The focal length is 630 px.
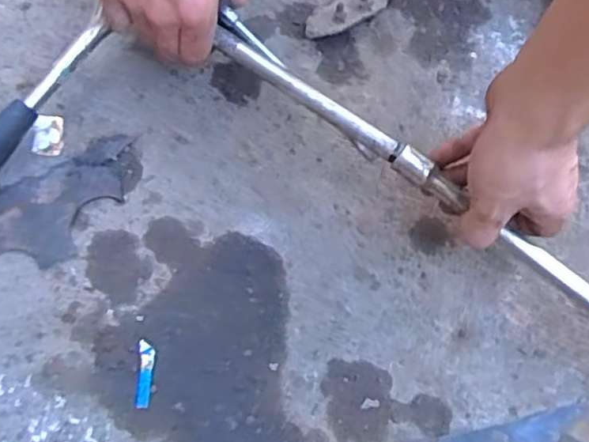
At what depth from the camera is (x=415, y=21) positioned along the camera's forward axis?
541mm

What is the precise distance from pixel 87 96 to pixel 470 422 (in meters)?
0.388

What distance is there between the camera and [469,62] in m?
0.525

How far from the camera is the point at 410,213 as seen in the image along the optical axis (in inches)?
19.07

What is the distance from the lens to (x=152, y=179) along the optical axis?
1.655 feet

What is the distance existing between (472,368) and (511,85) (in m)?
0.205

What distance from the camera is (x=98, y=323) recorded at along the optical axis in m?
0.467

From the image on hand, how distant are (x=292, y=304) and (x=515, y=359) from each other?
0.530ft

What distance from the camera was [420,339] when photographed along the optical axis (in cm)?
45.1

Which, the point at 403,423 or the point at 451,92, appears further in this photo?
the point at 451,92

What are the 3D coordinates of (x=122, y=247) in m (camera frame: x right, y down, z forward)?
(-0.128, 0.018, 0.486)

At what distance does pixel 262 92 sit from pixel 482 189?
22.6 cm

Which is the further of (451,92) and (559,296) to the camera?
(451,92)

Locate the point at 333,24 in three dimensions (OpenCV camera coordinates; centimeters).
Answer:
(3.4, -16.9, 52.7)

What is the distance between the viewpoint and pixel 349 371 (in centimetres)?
44.7

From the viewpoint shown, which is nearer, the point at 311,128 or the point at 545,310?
the point at 545,310

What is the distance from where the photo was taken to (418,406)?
440 mm

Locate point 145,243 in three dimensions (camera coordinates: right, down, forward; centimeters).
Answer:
(-11.2, 1.5, 48.6)

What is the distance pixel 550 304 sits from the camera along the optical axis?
0.461 meters

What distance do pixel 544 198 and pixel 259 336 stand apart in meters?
0.218

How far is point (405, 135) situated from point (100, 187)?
24.5cm
